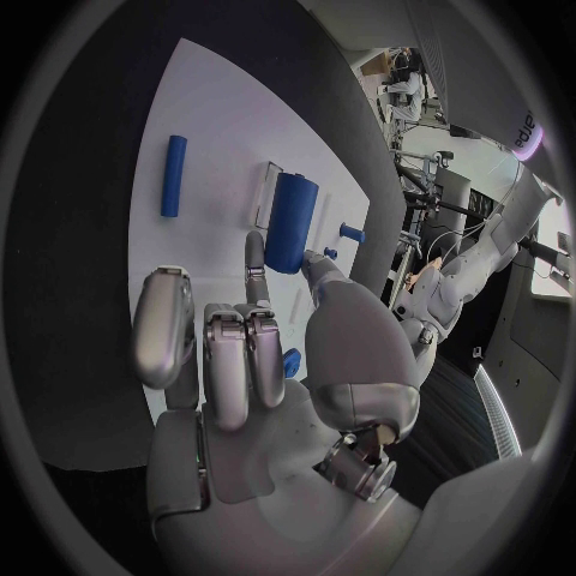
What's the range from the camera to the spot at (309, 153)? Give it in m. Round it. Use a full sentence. The estimated depth of the spot at (309, 153) from the camera is 0.18 meters.
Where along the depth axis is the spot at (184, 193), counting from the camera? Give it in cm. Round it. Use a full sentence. From the lens, the spot at (184, 193) is about 11 centimeters away.
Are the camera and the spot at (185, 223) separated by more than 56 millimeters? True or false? True.
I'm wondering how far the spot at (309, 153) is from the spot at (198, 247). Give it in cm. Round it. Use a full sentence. The 3D distance between the spot at (198, 247) and the spot at (309, 153) comes to 16 centimeters.
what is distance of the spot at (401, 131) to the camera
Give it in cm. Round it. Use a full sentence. The estimated depth of the spot at (401, 131) from the camera is 192 centimeters.
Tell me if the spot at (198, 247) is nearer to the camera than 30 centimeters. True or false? True.
